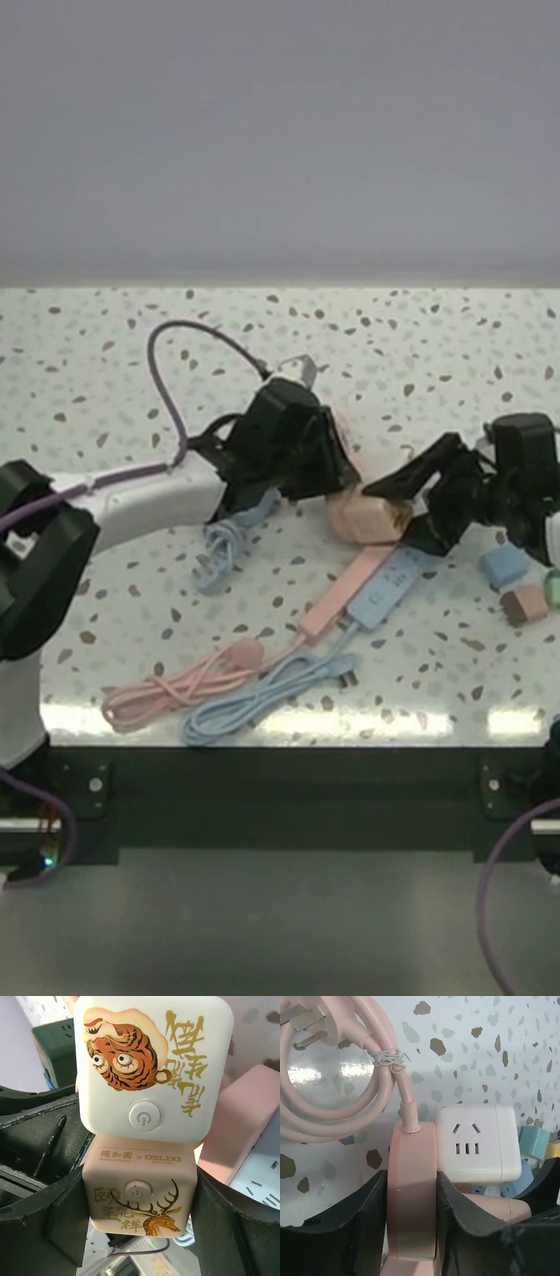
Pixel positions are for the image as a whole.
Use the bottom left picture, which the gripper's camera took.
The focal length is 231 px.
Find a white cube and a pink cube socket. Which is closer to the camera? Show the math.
White cube: pixel (150, 1060), depth ≈ 8.2 cm
Pink cube socket: pixel (144, 1220), depth ≈ 11.8 cm
Comparison: 8.2 < 11.8
Closer to the camera: white cube
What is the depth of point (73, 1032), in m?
0.239
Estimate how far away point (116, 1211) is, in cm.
11.7
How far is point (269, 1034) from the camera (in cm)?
12.5
